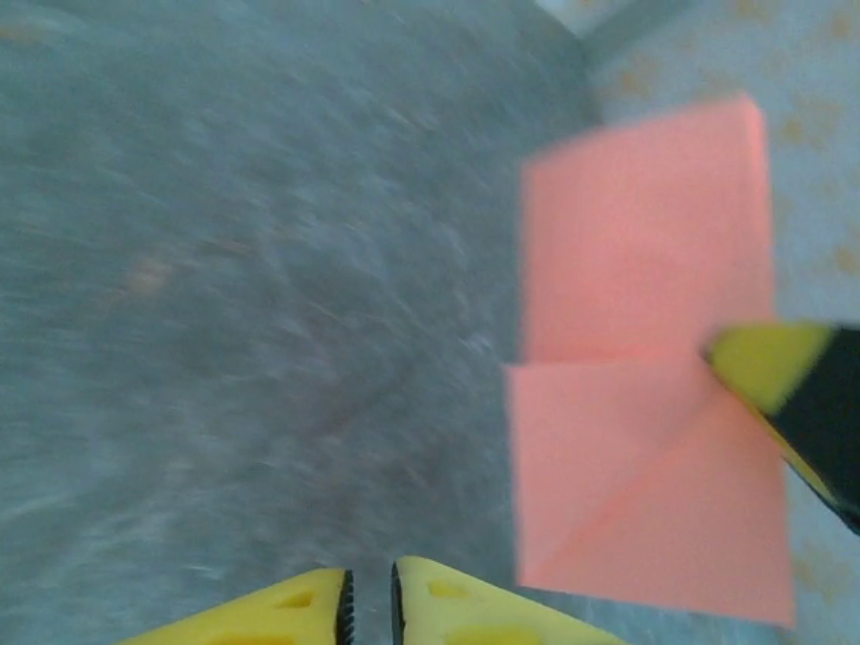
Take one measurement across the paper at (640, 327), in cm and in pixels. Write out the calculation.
Actual size ≈ 18.9 cm
Edges: (628, 126), (657, 604)
Apparent size = √((657 - 628)² + (604 - 126)²) = 479 px
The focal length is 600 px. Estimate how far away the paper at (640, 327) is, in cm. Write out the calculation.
Depth = focal length × actual size / apparent size = 600 × 18.9 / 479 = 23.7 cm
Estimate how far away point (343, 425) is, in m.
0.271
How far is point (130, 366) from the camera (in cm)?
21.1
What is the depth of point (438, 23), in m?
0.453
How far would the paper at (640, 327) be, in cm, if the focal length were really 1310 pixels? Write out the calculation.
Depth = focal length × actual size / apparent size = 1310 × 18.9 / 479 = 51.7 cm
